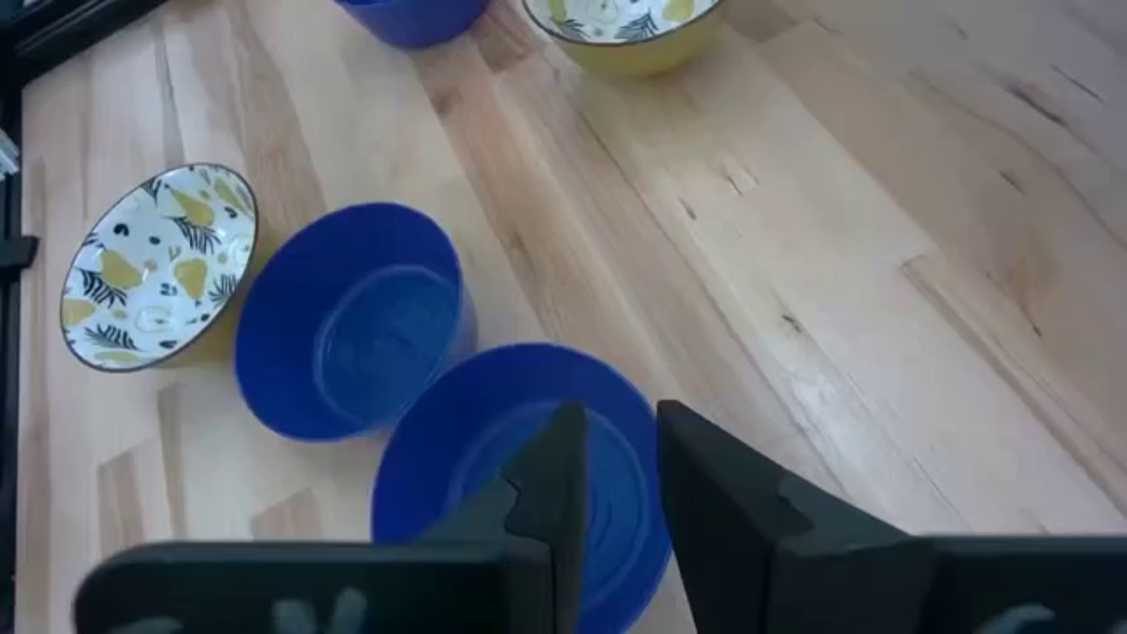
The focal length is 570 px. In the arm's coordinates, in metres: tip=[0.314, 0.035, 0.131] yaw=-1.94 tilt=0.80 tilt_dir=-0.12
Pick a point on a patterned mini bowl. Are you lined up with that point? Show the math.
Patterned mini bowl: at (627, 51)
Going straight down, the gripper lands at: (676, 498)
Gap right in the picture ≈ -0.005 m
Gap up in the picture ≈ 0.201 m
Picture right, in the arm's axes = (cos(yaw), sin(yaw)) = (cos(-1.94), sin(-1.94)) = (-0.361, -0.933)
Picture up, in the arm's axes = (-sin(yaw), cos(yaw)) = (0.933, -0.361)
Move = gap right × picture right + gap up × picture up = -0.005 × (-0.361, -0.933) + 0.201 × (0.933, -0.361) = (0.189, -0.068) m
New position = tip + move = (0.314, 0.035) + (0.189, -0.068) = (0.503, -0.033) m
Length of the move = √(0.189² + (-0.068)²) = 0.201 m
Lined up (within 0.02 m)? 0.201 ≥ 0.02, so no
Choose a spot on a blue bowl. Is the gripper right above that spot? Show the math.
Blue bowl: at (358, 324)
Going straight down, the gripper lands at: (676, 498)
Gap right in the picture ≈ -0.164 m
Gap up in the picture ≈ 0.093 m
Picture right, in the arm's axes = (cos(yaw), sin(yaw)) = (cos(-1.94), sin(-1.94)) = (-0.361, -0.933)
Picture up, in the arm's axes = (-sin(yaw), cos(yaw)) = (0.933, -0.361)
Move = gap right × picture right + gap up × picture up = -0.164 × (-0.361, -0.933) + 0.093 × (0.933, -0.361) = (0.146, 0.119) m
New position = tip + move = (0.314, 0.035) + (0.146, 0.119) = (0.460, 0.154) m
Length of the move = √(0.146² + 0.119²) = 0.188 m
Lined up (within 0.02 m)? 0.188 ≥ 0.02, so no
